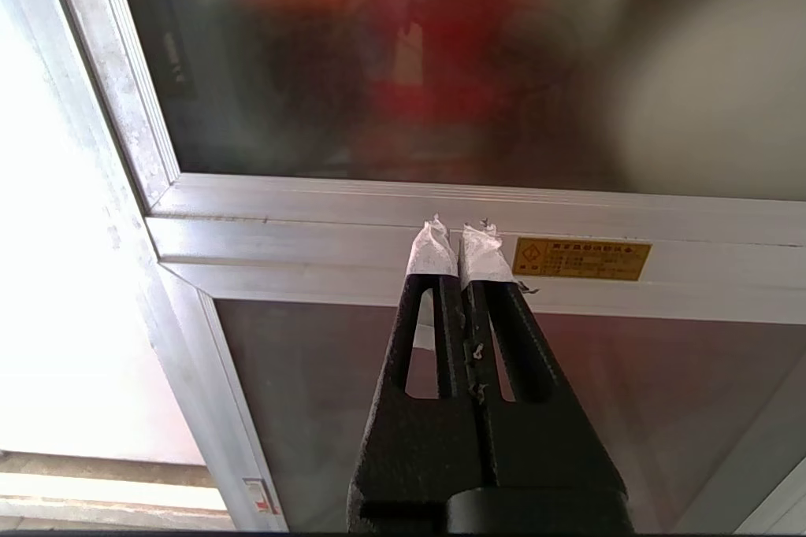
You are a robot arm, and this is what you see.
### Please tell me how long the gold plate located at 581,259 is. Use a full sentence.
The estimated length of the gold plate located at 581,259 is 4.0 inches.

